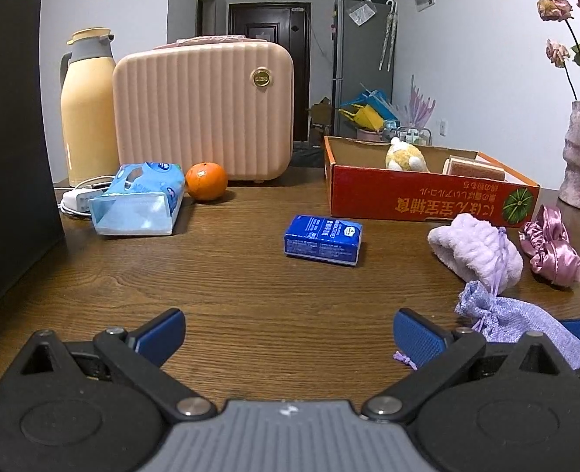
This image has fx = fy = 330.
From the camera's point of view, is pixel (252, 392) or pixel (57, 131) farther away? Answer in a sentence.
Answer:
Ranking pixel (57, 131) and pixel (252, 392) by depth, the farther comes out as pixel (57, 131).
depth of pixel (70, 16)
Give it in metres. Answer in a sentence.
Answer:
Looking through the camera, pixel (70, 16) is about 1.96m away.
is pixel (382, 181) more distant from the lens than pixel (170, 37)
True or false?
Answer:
false
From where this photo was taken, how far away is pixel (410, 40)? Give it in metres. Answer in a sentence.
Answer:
From the lens, pixel (410, 40) is about 2.17m away.
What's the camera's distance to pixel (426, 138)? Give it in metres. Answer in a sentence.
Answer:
The distance between the lens and pixel (426, 138) is 1.92m.
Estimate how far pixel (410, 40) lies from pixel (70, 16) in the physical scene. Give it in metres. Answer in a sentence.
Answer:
The distance from pixel (70, 16) to pixel (410, 40) is 3.01m.
